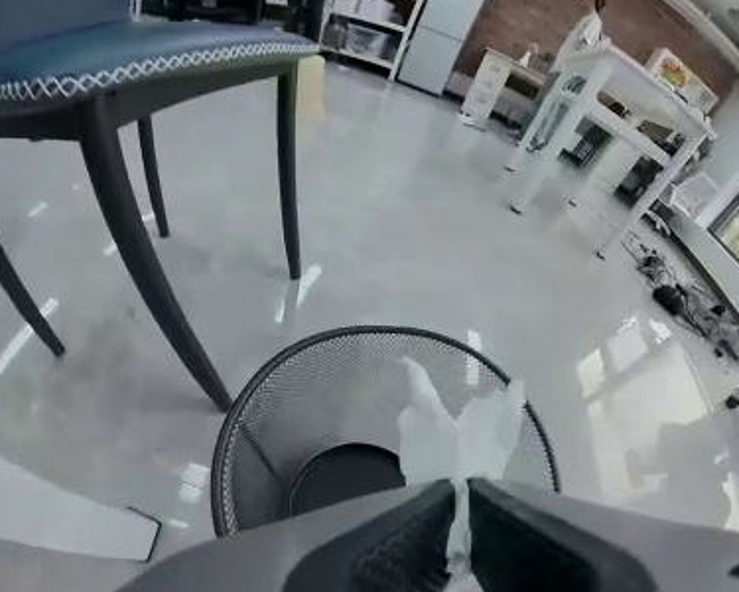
delta depth the spot at (401,125) vs the spot at (613,500)? Measure in cm. Answer: around 138.3 cm
Not the pixel distance, the real one: how far is the spot at (401,125) from the spot at (257,364)? Measure in cm. Answer: around 174.7 cm
What's the camera depth reading for the spot at (464,58)? Measure in cm. Answer: around 309.0 cm
what depth is the spot at (505,62) at
Measure in cm. Answer: around 263.3 cm
whats closer to the camera the spot at (538,176) or the spot at (292,135) Answer: the spot at (292,135)
Give me the range from the camera to the spot at (257,364). Measure in cm. Answer: around 49.1 cm
Give me the direct distance from the spot at (538,176) to the spot at (613,500). Measure in cm. Answer: around 121.9 cm
